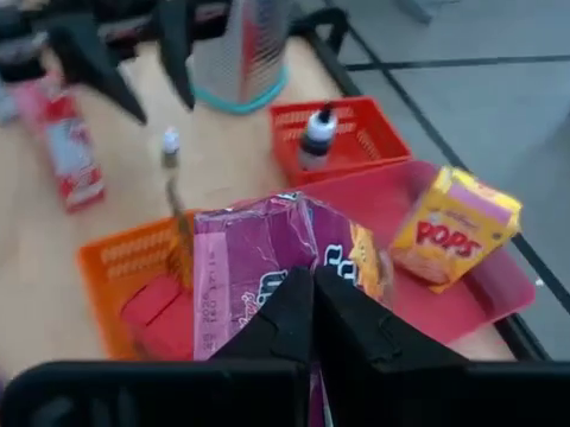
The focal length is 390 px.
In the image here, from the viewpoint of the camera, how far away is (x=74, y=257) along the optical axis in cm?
36.1

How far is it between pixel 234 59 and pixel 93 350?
1.194ft

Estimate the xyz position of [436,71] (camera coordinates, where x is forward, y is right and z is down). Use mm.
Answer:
(2323, 903, -849)

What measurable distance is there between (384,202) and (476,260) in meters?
0.135

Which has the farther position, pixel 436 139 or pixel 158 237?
pixel 436 139

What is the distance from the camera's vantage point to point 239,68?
49.0 cm

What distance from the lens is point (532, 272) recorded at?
1557 millimetres

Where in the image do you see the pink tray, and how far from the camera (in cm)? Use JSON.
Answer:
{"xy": [483, 291], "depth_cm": 41.5}

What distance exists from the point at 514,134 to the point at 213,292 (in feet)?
7.854

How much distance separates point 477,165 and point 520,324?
1.686 meters

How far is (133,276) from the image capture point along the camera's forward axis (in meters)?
0.360

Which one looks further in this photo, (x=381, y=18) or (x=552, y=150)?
(x=381, y=18)

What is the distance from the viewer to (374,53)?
2.293m

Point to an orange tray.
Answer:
(133, 285)

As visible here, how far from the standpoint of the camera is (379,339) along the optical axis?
6.5 cm

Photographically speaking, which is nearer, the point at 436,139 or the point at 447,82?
the point at 436,139

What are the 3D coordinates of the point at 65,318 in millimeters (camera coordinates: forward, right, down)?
(327, -192, 92)

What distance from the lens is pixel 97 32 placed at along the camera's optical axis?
0.253m

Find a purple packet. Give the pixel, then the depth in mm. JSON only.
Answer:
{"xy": [259, 279], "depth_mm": 114}

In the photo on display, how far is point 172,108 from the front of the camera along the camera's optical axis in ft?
1.667
